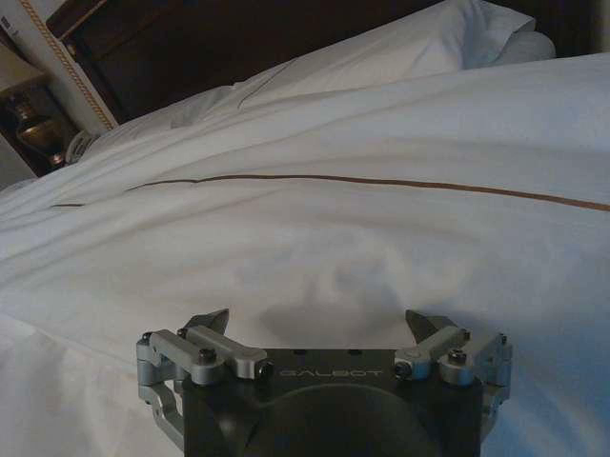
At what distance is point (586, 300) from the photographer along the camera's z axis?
19.0 centimetres

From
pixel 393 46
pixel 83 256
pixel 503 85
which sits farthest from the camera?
pixel 393 46

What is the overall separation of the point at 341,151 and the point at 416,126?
6.8 centimetres

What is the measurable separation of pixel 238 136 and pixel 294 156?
0.10m

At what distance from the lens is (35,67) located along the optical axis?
2.03 meters

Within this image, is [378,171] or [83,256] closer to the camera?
[378,171]

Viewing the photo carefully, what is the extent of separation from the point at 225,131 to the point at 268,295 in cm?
25.1

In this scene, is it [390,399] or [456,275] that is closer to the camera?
[390,399]

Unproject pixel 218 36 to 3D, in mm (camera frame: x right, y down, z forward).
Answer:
(-283, -668, 1270)

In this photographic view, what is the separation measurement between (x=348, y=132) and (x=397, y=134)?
4.6cm

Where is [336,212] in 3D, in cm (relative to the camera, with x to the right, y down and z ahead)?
(2.6, -1.3, 26.9)

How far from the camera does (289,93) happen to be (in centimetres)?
79.8

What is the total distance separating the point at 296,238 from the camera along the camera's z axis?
263 mm

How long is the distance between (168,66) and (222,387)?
1.62m

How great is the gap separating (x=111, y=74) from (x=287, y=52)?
38.94 inches

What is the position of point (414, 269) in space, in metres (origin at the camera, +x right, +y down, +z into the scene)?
(0.068, 0.023, 0.223)

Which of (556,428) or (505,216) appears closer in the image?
(556,428)

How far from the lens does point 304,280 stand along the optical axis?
24.1 centimetres

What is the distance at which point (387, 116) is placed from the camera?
0.34 meters

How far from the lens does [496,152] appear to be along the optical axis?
278 mm

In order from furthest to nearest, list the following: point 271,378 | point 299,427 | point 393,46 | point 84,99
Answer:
point 84,99 > point 393,46 > point 271,378 > point 299,427

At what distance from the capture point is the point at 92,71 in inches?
67.76

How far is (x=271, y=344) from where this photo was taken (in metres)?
0.22
